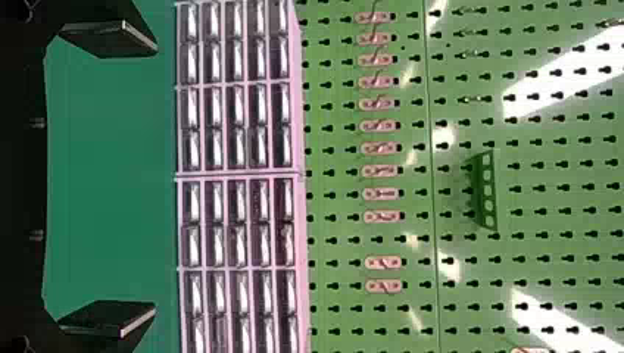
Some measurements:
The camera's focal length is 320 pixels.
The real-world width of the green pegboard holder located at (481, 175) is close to five centimetres.
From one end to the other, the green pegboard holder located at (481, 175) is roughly fifteen centimetres.
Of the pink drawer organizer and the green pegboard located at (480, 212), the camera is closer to the pink drawer organizer.
